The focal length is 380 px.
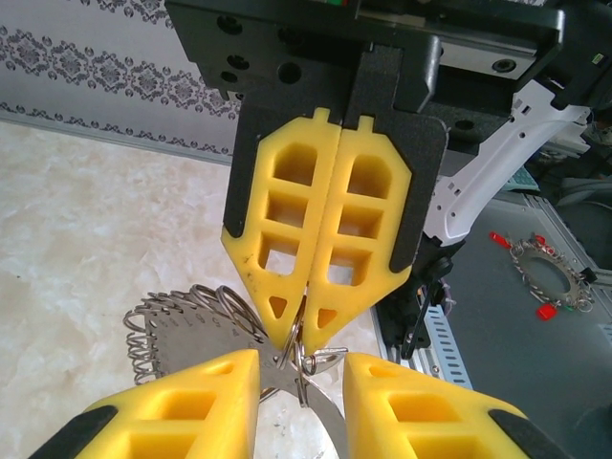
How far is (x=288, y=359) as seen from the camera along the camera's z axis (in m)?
0.111

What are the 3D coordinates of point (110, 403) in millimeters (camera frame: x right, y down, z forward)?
(-34, 30, 66)

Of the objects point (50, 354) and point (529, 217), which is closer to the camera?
point (50, 354)

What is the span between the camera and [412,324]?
1.742ft

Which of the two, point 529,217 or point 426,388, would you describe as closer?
point 426,388

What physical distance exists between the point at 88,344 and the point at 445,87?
1.393 ft

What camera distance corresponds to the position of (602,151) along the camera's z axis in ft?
7.491

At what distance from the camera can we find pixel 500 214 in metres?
0.839

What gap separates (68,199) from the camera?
0.516 m

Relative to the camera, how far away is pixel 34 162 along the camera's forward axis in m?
0.543

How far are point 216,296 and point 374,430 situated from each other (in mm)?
69

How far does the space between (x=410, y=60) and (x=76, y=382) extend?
0.421 metres

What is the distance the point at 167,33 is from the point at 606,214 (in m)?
1.224

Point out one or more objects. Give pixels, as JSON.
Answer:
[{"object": "thin silver blade", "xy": [320, 416]}]

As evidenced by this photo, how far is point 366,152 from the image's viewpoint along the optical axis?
9.5 centimetres

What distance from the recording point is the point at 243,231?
10.0cm

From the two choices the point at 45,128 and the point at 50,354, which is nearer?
the point at 50,354

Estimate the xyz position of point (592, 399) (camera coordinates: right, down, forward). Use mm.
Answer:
(439, 250, 558)
